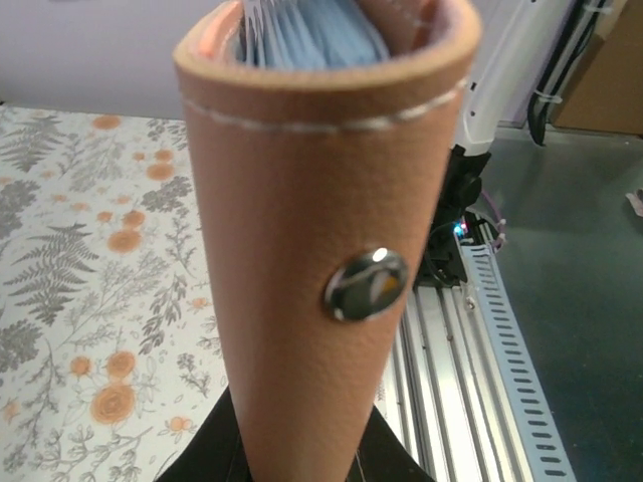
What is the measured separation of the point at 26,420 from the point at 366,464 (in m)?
0.438

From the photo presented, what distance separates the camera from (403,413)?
0.431 meters

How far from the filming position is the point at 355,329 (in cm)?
4.7

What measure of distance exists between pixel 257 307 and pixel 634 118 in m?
1.008

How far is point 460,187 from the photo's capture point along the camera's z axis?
501mm

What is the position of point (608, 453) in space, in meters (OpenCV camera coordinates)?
(0.270, 0.201, 0.429)

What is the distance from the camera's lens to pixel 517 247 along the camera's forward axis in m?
0.612

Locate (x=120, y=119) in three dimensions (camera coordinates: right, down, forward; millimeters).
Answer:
(-348, -209, 722)

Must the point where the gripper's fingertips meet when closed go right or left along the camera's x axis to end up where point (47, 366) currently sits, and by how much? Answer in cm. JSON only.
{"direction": "left", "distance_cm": 26.8}

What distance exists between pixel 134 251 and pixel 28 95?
49.4 centimetres

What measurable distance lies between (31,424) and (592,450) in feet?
1.715

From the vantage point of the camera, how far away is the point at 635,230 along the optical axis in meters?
0.670

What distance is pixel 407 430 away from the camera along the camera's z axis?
42.1 cm

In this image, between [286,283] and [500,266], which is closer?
[286,283]

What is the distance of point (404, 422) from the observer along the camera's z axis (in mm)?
426

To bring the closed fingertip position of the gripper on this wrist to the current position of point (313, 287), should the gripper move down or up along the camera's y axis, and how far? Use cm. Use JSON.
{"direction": "up", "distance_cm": 3.0}

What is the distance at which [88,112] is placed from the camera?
72.4 cm

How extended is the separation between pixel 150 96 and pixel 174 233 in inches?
14.34

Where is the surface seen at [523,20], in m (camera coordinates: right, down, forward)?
(0.181, -0.198, 0.402)

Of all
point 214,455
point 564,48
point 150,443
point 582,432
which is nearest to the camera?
point 214,455

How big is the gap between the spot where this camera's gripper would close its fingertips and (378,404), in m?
0.369

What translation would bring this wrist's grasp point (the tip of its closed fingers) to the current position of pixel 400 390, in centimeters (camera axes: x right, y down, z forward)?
(8.5, 11.7, 35.4)

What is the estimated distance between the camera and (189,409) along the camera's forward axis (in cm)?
40.4

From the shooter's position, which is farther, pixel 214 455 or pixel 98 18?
pixel 98 18

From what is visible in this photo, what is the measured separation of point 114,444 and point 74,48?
0.665 m

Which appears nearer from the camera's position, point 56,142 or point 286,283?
point 286,283

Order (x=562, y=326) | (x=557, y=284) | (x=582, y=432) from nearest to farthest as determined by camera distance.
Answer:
(x=582, y=432)
(x=562, y=326)
(x=557, y=284)
